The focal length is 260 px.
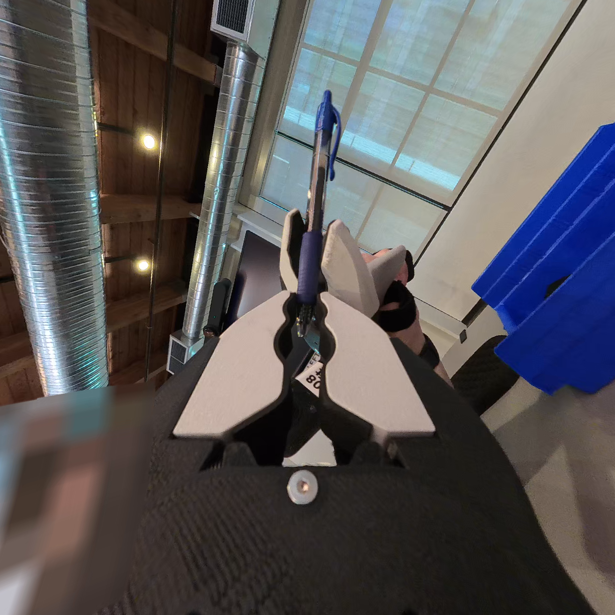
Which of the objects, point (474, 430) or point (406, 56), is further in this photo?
point (406, 56)

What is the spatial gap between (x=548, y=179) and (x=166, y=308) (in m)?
4.395

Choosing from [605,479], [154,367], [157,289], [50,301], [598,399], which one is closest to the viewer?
[605,479]

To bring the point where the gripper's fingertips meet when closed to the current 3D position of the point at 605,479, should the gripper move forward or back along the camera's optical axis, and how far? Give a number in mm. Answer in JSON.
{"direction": "forward", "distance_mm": 69}

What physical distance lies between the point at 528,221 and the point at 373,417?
463 millimetres

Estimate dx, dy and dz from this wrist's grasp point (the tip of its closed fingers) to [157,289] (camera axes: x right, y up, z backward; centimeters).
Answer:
(-196.4, 23.4, -323.3)

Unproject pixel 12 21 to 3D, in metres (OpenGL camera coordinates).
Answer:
(-1.186, 1.149, -1.037)

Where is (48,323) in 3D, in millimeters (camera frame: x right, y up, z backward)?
(-1785, -111, -1776)

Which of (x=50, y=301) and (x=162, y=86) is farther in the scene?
(x=162, y=86)

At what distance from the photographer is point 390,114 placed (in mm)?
2404

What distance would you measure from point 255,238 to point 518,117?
2.268 meters

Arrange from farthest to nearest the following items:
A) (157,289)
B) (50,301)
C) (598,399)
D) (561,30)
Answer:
(157,289), (561,30), (50,301), (598,399)

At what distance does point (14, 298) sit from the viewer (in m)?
2.130

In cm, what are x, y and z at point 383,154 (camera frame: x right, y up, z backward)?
(74.9, 150.5, -254.0)

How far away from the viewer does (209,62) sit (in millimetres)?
2214

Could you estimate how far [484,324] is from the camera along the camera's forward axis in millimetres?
567

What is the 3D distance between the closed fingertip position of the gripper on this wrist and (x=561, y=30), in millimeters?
3138

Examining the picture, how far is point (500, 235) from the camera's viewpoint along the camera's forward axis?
2.311 metres

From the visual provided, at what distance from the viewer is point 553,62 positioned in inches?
72.96

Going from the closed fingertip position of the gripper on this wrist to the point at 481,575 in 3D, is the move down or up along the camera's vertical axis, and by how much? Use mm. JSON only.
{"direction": "down", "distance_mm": 48}

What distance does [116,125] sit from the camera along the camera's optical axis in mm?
2125

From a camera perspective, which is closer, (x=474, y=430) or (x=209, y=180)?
(x=474, y=430)

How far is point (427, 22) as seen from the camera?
209.6 centimetres

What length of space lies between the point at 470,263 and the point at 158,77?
3.239 metres

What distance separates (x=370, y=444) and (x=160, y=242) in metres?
3.588

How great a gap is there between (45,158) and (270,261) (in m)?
1.246

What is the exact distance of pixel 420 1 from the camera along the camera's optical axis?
6.790 ft
